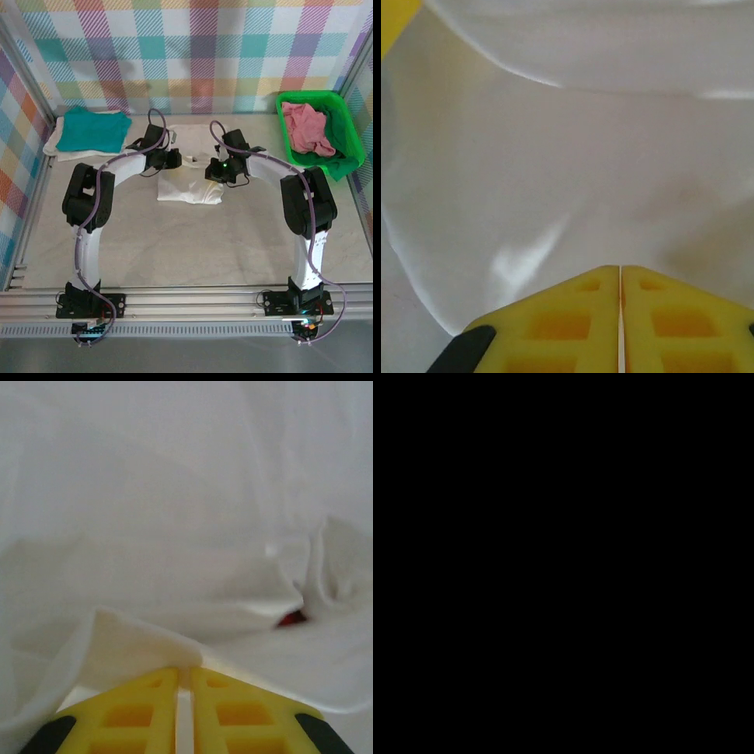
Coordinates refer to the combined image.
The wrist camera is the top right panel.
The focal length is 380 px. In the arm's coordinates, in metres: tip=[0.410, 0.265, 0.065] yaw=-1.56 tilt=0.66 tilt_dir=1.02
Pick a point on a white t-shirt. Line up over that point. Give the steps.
White t-shirt: at (646, 179)
Where the gripper would land: (688, 233)
Offset right in the picture ≈ -0.016 m
Offset up in the picture ≈ 0.016 m
Picture right, in the arm's axes = (cos(yaw), sin(yaw)) = (cos(-1.56), sin(-1.56)) = (0.011, -1.000)
Picture up, in the arm's axes = (-sin(yaw), cos(yaw)) = (1.000, 0.011)
Move = offset right * picture right + offset up * picture up = -0.016 * (0.011, -1.000) + 0.016 * (1.000, 0.011) = (0.016, 0.016) m
Goal = tip + move = (0.410, 0.265) + (0.016, 0.016) = (0.426, 0.281) m
Distance to move = sqrt(0.016^2 + 0.016^2) = 0.023 m
Lined up already (within 0.02 m)? 0.023 >= 0.02, so no
